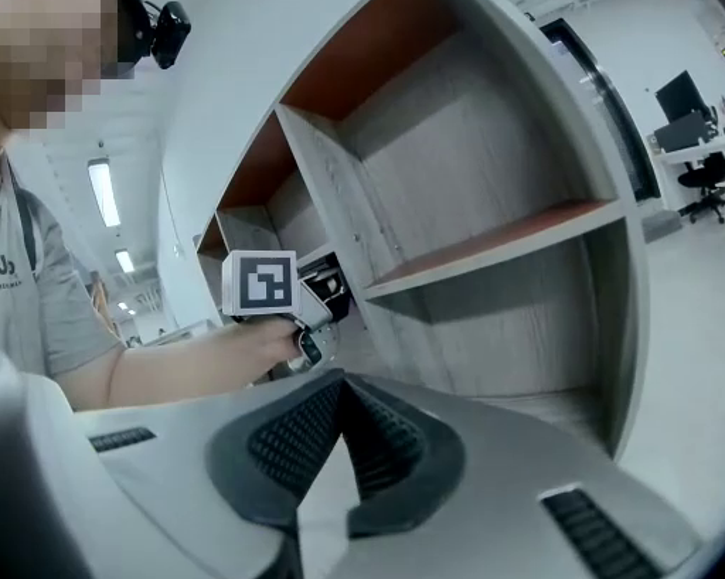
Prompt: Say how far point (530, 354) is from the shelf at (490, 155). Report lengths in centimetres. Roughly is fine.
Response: Looks like 28 cm.

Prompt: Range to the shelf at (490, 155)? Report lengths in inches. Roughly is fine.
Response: Somewhere near 8 in.

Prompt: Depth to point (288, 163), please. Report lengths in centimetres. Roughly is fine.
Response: 35 cm, roughly.

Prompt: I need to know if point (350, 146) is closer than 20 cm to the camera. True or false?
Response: false

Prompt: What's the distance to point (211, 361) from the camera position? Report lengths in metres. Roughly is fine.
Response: It's roughly 0.20 m from the lens.

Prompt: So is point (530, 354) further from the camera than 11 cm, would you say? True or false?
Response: true

